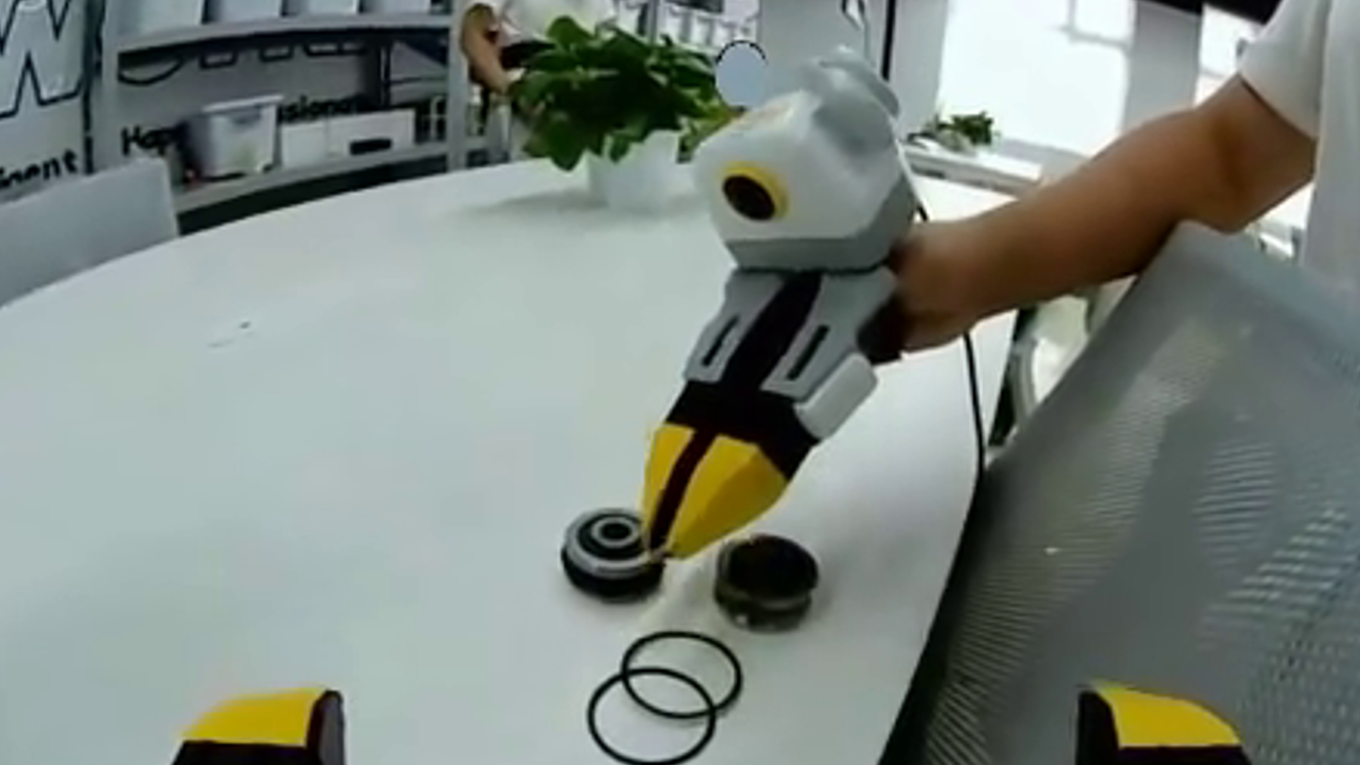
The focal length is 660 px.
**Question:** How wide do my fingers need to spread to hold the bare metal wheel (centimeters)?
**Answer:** 4.0 cm.

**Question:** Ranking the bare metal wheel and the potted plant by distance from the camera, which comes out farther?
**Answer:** The potted plant.

